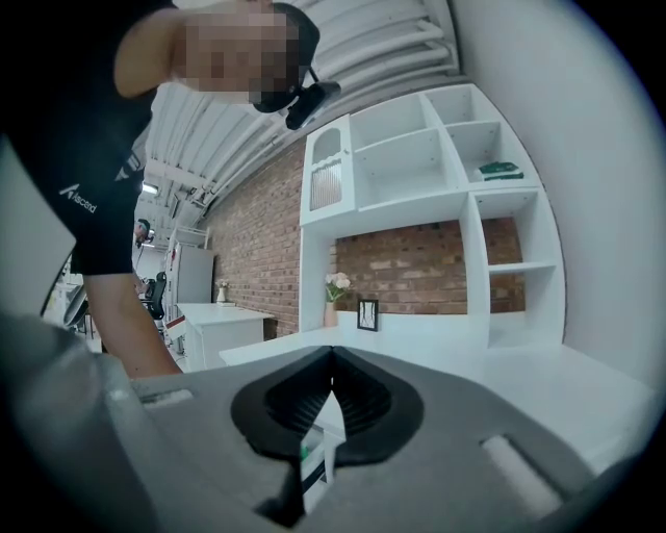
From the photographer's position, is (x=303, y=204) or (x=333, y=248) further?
(x=333, y=248)

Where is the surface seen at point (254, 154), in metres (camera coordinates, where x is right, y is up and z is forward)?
(-1.040, 1.429, 1.680)

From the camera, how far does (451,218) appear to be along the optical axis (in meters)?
0.619

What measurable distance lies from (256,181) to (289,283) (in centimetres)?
156.9

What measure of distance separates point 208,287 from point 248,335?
5.394 ft

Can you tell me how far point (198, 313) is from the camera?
101.1 cm

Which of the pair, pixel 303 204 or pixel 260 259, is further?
pixel 260 259

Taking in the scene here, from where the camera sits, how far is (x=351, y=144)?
67.1cm

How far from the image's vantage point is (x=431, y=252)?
0.735 meters

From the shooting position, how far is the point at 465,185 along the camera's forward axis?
41.5 cm

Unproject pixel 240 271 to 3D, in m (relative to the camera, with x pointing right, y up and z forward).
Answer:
(-1.116, -0.087, 1.720)

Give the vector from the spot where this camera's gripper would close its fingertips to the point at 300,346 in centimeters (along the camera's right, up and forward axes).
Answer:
(-11.7, -24.7, 42.2)

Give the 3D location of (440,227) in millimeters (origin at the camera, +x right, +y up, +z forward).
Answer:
(557, 191, 721)

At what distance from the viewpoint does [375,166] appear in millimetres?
761

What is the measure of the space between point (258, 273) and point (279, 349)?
46.68 inches

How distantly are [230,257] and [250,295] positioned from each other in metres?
0.778

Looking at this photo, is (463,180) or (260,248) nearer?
(463,180)

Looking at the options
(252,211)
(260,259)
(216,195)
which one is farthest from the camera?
(216,195)

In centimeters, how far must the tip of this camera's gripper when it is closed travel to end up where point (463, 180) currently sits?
65.7

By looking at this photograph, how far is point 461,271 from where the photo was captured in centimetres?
64.7

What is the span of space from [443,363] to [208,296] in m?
2.806

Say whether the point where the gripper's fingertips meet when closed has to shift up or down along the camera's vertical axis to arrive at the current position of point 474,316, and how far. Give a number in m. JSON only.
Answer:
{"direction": "down", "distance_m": 0.147}

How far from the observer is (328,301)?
2.880 feet

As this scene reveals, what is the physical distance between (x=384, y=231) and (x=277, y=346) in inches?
31.06

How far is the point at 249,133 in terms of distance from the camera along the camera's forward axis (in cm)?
131.5

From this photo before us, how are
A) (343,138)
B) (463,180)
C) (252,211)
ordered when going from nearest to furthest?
(463,180) < (343,138) < (252,211)

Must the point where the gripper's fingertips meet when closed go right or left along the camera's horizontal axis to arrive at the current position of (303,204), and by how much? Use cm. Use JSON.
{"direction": "left", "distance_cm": 15.4}
